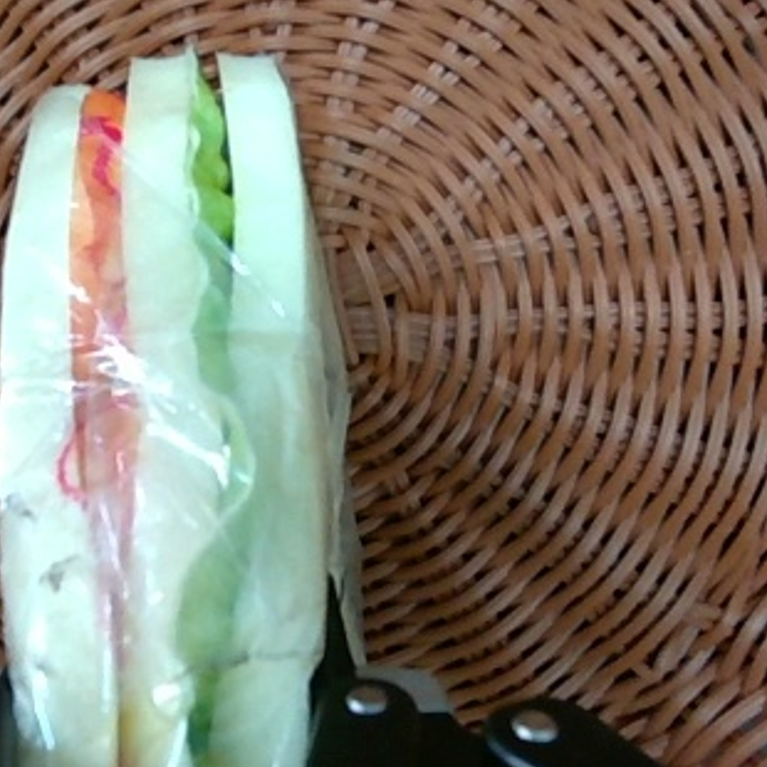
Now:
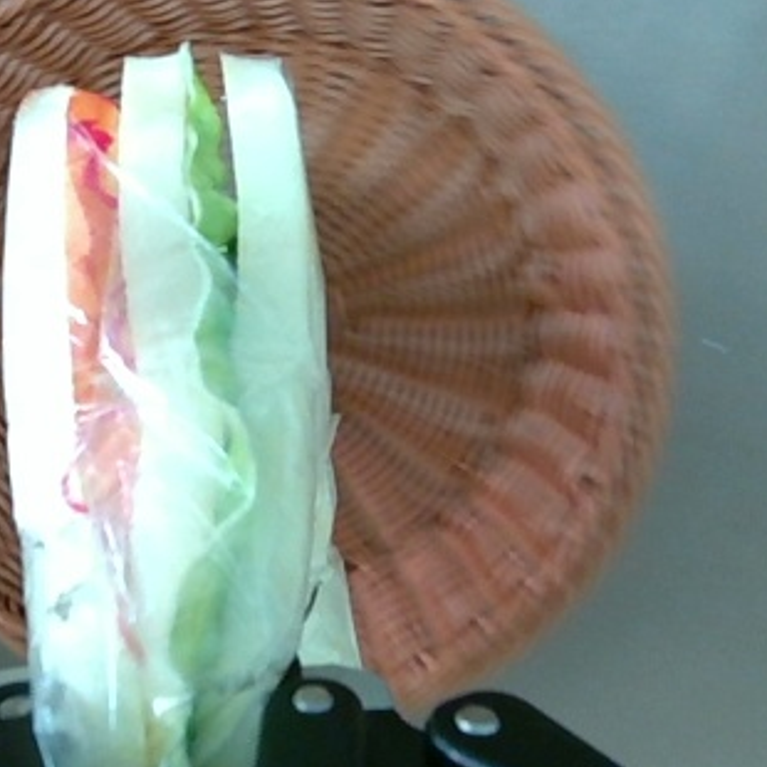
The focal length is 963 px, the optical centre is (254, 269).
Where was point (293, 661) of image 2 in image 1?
on the gripper
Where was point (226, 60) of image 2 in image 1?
moved
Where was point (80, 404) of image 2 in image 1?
moved
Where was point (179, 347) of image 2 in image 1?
moved
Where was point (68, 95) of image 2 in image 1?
moved
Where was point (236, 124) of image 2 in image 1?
moved
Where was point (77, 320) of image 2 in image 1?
moved
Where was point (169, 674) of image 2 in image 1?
moved
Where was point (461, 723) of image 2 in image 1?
on the gripper
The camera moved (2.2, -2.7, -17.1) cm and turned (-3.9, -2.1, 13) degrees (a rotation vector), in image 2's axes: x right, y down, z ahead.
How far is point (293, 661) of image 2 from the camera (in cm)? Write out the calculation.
Match in image 1: it moves with the camera, so can't triangulate
Depth by eye ≈ 11.8 cm
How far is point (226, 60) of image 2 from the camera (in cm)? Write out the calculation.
Match in image 1: it moved, so can't triangulate
Depth by eye ≈ 16.3 cm
